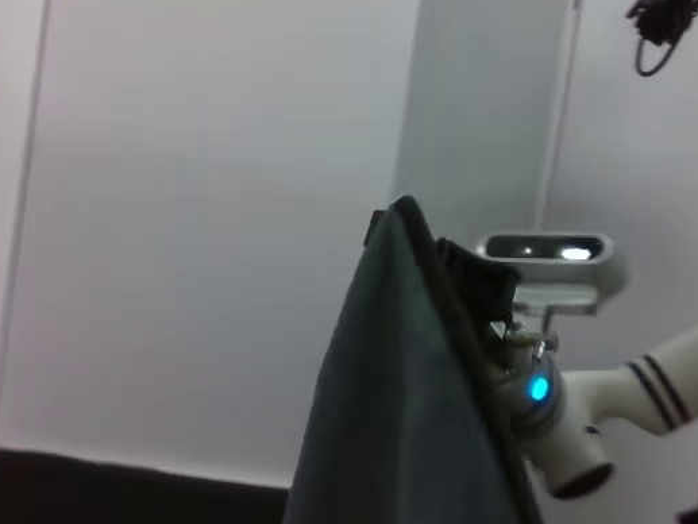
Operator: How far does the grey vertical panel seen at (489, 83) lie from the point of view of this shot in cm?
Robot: 91.7 cm
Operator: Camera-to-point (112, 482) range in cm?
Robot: 86.1 cm
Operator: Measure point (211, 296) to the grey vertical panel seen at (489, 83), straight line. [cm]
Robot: 38.7 cm
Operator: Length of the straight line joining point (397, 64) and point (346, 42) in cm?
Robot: 5.9 cm
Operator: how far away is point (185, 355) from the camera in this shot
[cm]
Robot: 87.8 cm
